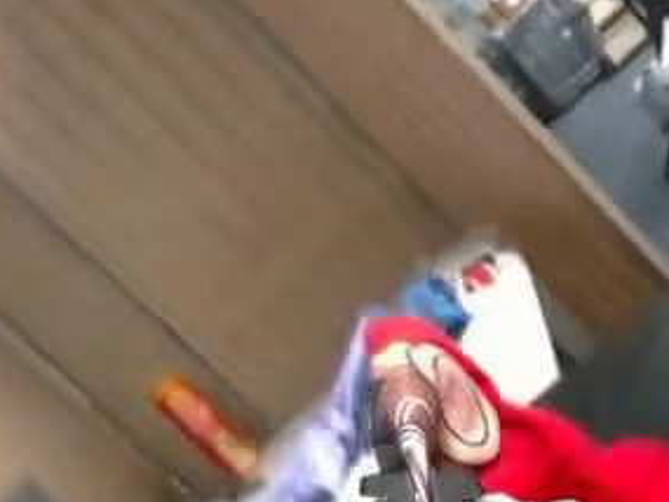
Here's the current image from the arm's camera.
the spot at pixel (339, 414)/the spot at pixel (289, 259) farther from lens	The spot at pixel (289, 259).
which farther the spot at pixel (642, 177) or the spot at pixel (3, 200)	The spot at pixel (642, 177).
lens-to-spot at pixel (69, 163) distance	1.4 m.
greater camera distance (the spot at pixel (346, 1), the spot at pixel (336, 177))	The spot at pixel (336, 177).
